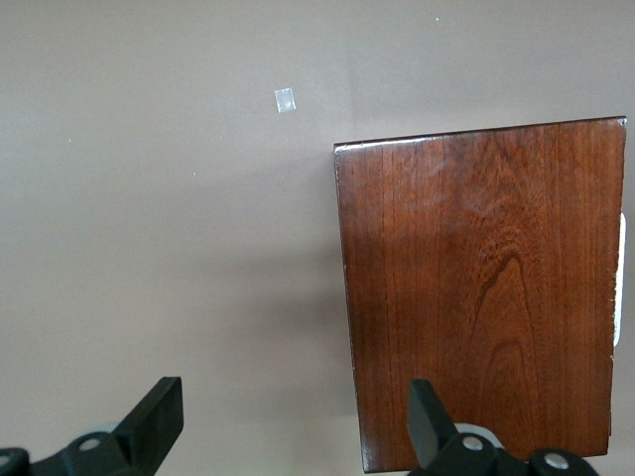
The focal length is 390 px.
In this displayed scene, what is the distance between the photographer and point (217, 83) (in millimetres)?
527

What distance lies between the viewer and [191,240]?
0.571 m

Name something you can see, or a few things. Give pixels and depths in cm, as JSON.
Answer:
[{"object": "box", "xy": [481, 288], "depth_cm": 36.2}]

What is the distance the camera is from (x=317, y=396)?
2.028 feet

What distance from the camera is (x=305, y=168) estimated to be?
0.548 metres

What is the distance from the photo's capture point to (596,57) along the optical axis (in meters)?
0.515

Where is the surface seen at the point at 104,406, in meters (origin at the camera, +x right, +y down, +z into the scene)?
(-0.356, 0.270, 0.628)

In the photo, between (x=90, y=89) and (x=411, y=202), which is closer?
(x=411, y=202)

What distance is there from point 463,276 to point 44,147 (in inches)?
23.19

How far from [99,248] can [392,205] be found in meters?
0.461

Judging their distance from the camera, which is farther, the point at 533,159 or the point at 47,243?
the point at 47,243

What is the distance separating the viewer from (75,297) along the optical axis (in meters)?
0.592

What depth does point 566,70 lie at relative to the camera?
0.519 meters

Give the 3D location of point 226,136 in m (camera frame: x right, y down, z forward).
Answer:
(-0.132, -0.149, 0.541)

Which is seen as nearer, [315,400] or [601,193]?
[601,193]

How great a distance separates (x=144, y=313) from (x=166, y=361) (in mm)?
85

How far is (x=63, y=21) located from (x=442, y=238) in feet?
1.867

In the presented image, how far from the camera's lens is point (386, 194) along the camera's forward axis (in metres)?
0.346
